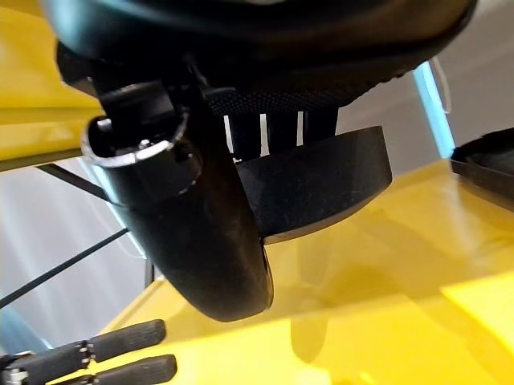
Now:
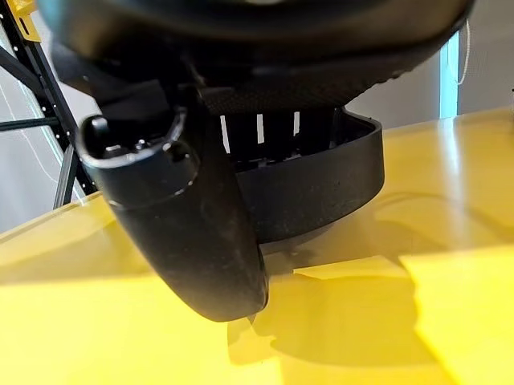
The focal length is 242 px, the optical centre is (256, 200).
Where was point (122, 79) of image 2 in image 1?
on the gripper
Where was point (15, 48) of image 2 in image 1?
hidden
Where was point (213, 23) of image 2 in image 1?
on the gripper
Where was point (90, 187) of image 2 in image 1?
hidden
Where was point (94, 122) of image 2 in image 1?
on the gripper
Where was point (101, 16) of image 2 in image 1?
on the gripper
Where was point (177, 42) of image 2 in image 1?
on the gripper
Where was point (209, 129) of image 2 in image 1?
on the gripper
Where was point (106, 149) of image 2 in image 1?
on the gripper
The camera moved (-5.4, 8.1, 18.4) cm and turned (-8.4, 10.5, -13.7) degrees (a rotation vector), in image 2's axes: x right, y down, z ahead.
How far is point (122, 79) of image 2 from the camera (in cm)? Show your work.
Same point in image 1: it moves with the camera, so can't triangulate
Estimated depth ≈ 5.3 cm
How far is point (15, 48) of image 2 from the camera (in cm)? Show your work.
Same point in image 1: hidden, so can't triangulate
Estimated depth ≈ 61.8 cm
